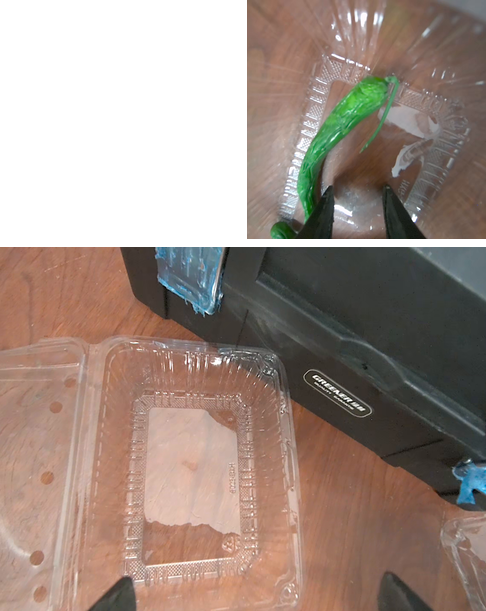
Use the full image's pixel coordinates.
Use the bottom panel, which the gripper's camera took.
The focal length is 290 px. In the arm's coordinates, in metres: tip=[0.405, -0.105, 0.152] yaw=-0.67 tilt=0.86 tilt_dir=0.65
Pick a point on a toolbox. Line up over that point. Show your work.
Toolbox: at (433, 312)
Spot straight below the gripper: (213, 552)
Error right in the image ≈ 0.082 m
Error up in the image ≈ 0.106 m
Image right, in the arm's axes = (cos(yaw), sin(yaw)) = (cos(-0.67), sin(-0.67)) = (0.784, -0.621)
Image up, in the arm's axes = (-sin(yaw), cos(yaw)) = (0.621, 0.784)
Move = error right × image right + error up × image up = 0.082 × (0.784, -0.621) + 0.106 × (0.621, 0.784) = (0.130, 0.032) m
New position = tip + move = (0.405, -0.105) + (0.130, 0.032) = (0.535, -0.073) m
Distance to move = √(0.130² + 0.032²) = 0.134 m
Lined up before the move (within 0.02 m)? 0.134 ≥ 0.02, so no
